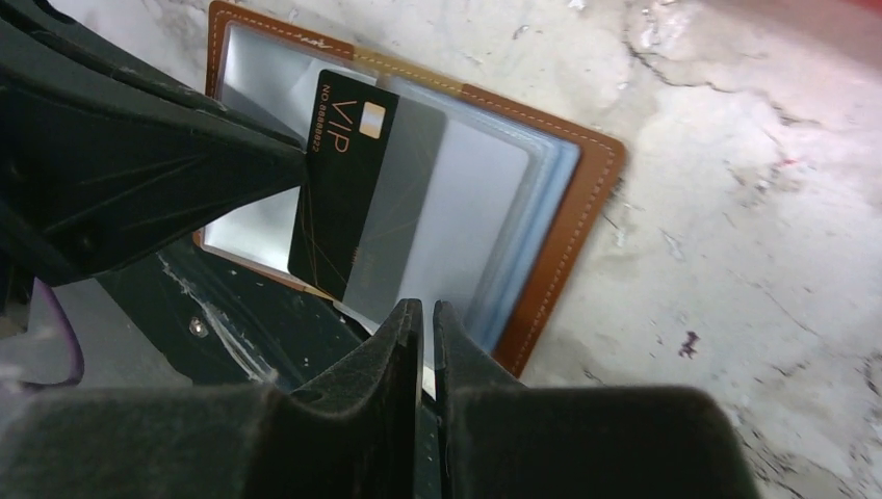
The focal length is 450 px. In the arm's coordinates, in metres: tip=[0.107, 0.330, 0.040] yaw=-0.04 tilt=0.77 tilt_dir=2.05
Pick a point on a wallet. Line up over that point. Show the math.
Wallet: pixel (451, 222)
Where the gripper would land: (449, 294)
Error right in the image ≈ 0.001 m
Error up in the image ≈ 0.026 m
Image right, in the arm's axes = (cos(yaw), sin(yaw)) = (cos(-0.04), sin(-0.04)) = (0.999, -0.040)
Image up, in the arm's axes = (-sin(yaw), cos(yaw)) = (0.040, 0.999)
Move = error right × image right + error up × image up = 0.001 × (0.999, -0.040) + 0.026 × (0.040, 0.999) = (0.002, 0.026) m
New position = tip + move = (0.107, 0.330) + (0.002, 0.026) = (0.109, 0.356) m
Length of the move = √(0.002² + 0.026²) = 0.026 m
Lined up already (within 0.02 m)? 0.026 ≥ 0.02, so no
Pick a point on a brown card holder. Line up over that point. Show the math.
Brown card holder: pixel (601, 160)
Where the gripper would land: (449, 294)
Error right in the image ≈ 0.048 m
Error up in the image ≈ 0.048 m
Image right, in the arm's axes = (cos(yaw), sin(yaw)) = (cos(-0.04), sin(-0.04)) = (0.999, -0.040)
Image up, in the arm's axes = (-sin(yaw), cos(yaw)) = (0.040, 0.999)
Move = error right × image right + error up × image up = 0.048 × (0.999, -0.040) + 0.048 × (0.040, 0.999) = (0.050, 0.046) m
New position = tip + move = (0.107, 0.330) + (0.050, 0.046) = (0.157, 0.376) m
Length of the move = √(0.050² + 0.046²) = 0.068 m
Lined up already (within 0.02 m)? 0.068 ≥ 0.02, so no
